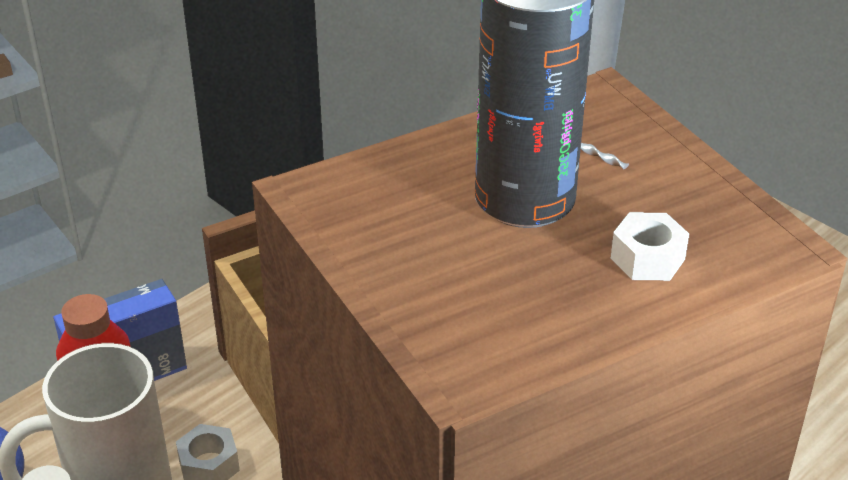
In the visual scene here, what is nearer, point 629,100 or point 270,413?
point 629,100

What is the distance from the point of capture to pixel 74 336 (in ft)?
2.903

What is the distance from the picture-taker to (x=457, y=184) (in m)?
0.718

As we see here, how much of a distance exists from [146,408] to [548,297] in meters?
0.310

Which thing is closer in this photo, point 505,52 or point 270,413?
point 505,52

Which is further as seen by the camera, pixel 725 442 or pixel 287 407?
pixel 287 407

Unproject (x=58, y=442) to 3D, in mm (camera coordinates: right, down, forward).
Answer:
(-230, 128, 843)

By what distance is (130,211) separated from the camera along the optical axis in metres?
2.667

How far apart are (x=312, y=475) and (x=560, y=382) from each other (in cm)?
24.8

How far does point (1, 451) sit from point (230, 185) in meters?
1.788

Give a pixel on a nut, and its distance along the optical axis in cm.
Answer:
(649, 246), 65.1 cm

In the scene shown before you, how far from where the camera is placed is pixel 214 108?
251.0 centimetres

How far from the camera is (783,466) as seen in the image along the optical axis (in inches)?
29.85

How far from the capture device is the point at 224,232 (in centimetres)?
92.4

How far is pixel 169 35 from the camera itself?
318.5cm

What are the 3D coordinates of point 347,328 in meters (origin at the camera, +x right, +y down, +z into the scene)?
(-0.037, 0.043, 0.652)

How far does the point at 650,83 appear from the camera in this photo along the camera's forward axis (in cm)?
302.6

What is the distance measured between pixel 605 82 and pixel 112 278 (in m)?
1.859
